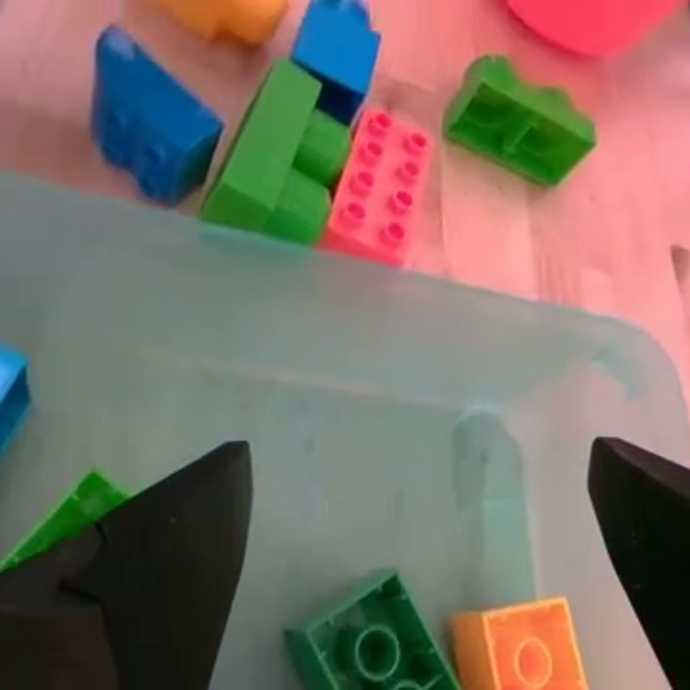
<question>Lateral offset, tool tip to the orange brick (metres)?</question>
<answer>Right 0.038 m.</answer>
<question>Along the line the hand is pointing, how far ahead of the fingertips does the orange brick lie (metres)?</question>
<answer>0.048 m.</answer>
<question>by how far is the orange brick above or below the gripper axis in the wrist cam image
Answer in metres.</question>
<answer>Down 0.090 m.</answer>
